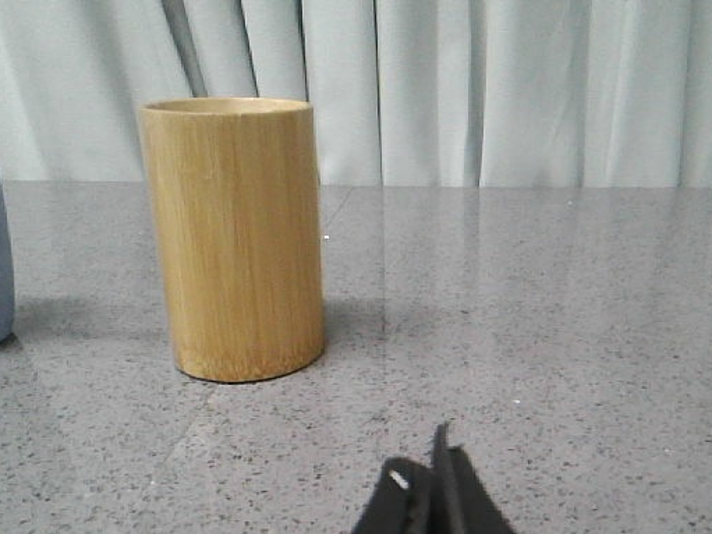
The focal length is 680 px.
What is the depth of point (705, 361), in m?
0.364
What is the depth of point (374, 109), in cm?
73.5
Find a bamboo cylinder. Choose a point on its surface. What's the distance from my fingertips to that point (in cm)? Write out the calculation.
Where the fingertips would meet: at (432, 506), depth ≈ 11.7 cm
Bamboo cylinder: at (231, 163), depth ≈ 30.4 cm
Ahead = object depth - fingertip depth = 30.4 - 11.7 = 18.7 cm
Right of the fingertips ≈ -8.4 cm
Down from the fingertips ≈ -10.0 cm
Distance = √(ahead² + right² + down²) = √(18.7² + (-8.4)² + (-10.0)²) = 22.8 cm
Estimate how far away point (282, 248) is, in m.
0.328
